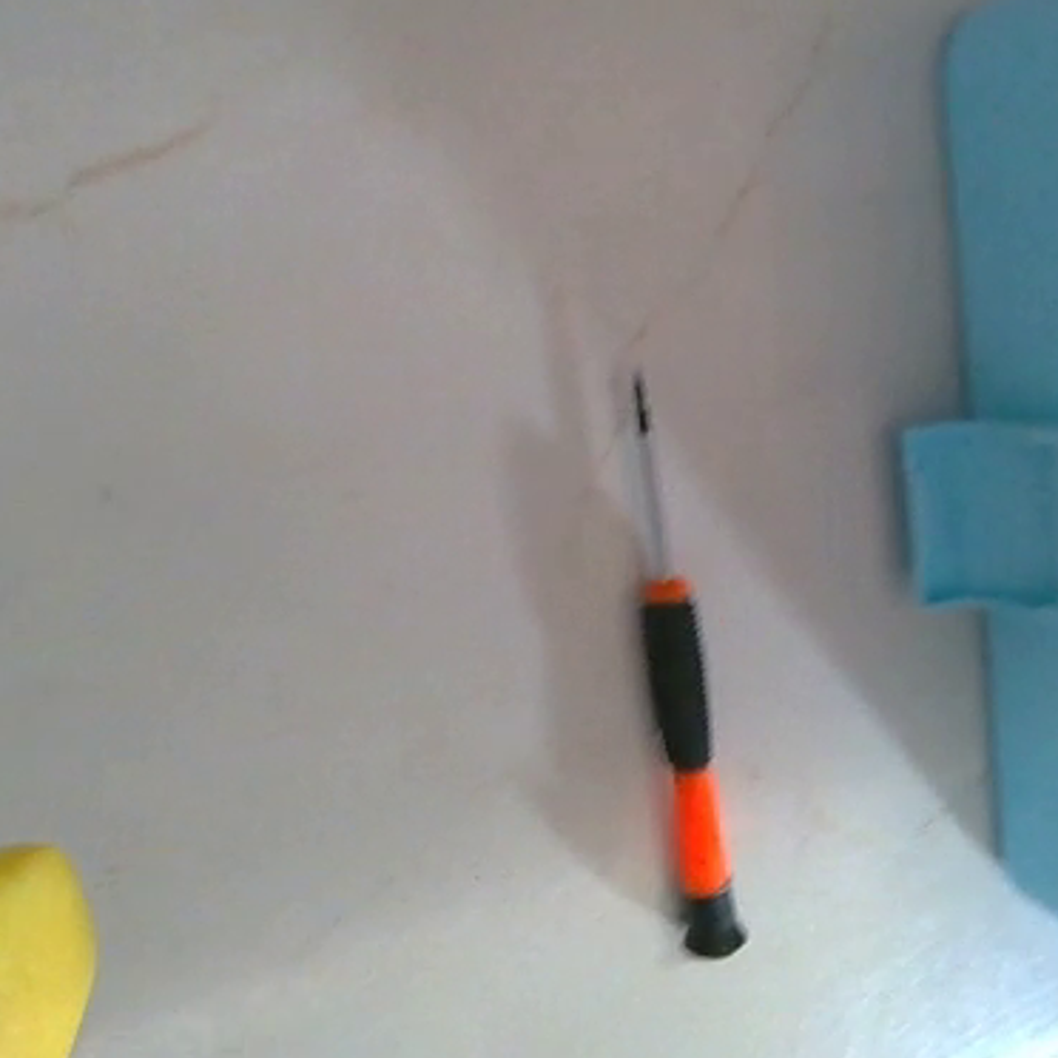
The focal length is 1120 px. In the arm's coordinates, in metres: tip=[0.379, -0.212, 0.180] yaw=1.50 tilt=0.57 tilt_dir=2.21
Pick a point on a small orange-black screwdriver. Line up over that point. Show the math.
Small orange-black screwdriver: pixel (684, 732)
Going straight down, the gripper lands at: (319, 600)
Offset right in the picture ≈ 0.081 m
Offset up in the picture ≈ -0.037 m
Picture right, in the arm's axes = (cos(yaw), sin(yaw)) = (cos(1.50), sin(1.50)) = (0.071, 0.997)
Picture up, in the arm's axes = (-sin(yaw), cos(yaw)) = (-0.997, 0.071)
Move = offset right × picture right + offset up × picture up = 0.081 × (0.071, 0.997) + (-0.037) × (-0.997, 0.071) = (0.043, 0.078) m
Target = tip + move = (0.379, -0.212) + (0.043, 0.078) = (0.422, -0.134) m
Length of the move = √(0.043² + 0.078²) = 0.089 m
Lined up before the move (within 0.02 m)? 0.089 ≥ 0.02, so no
